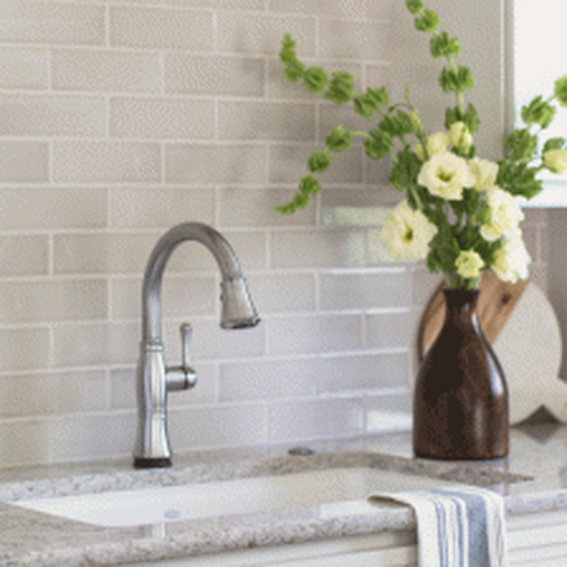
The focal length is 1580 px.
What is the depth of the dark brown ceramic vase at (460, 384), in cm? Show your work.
Endpoints: (461, 289), (460, 460)
Physical span ≈ 30.5 cm
Span in the image = √((461 − 460)² + (460 − 289)²) = 171 px
Depth = focal length × physical span / span in the image = 1580 × 30.5 / 171 = 281.8 cm
